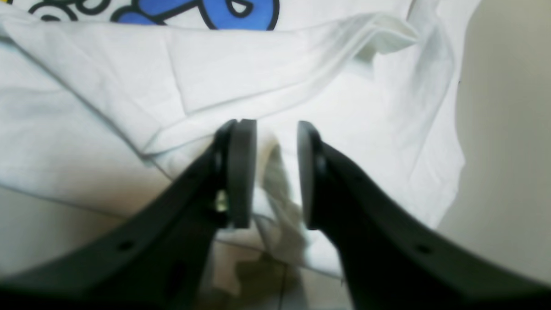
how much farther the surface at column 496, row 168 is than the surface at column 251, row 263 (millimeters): 55
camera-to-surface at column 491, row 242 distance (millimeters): 199
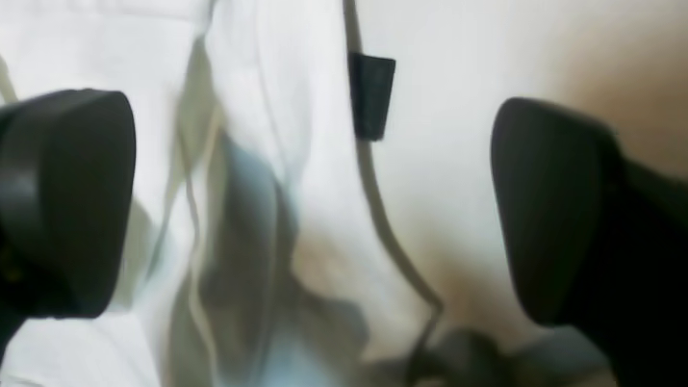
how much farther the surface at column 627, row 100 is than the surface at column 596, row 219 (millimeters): 48
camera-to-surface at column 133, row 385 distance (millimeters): 195
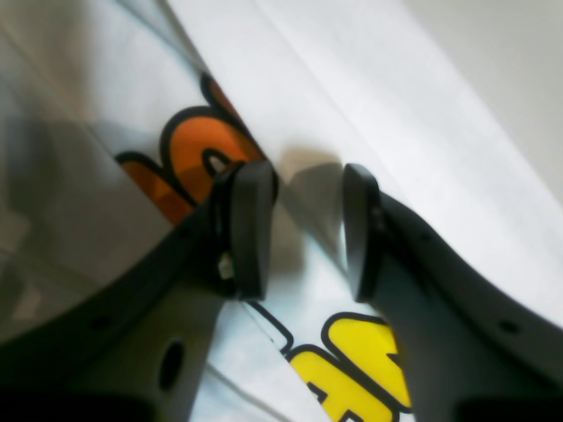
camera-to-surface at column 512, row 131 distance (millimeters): 151
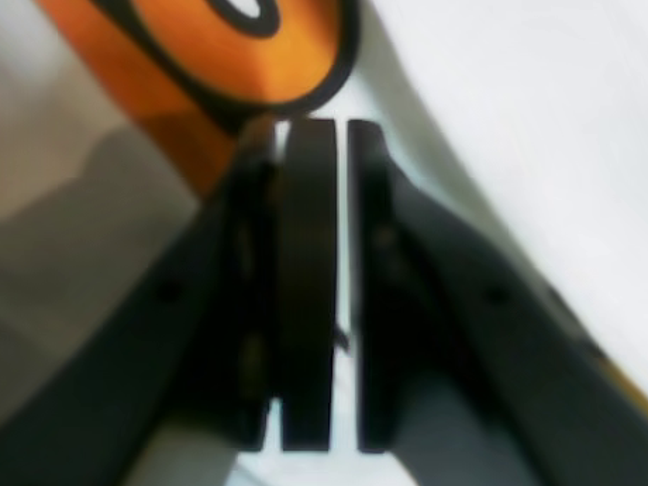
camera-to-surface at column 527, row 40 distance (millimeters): 155
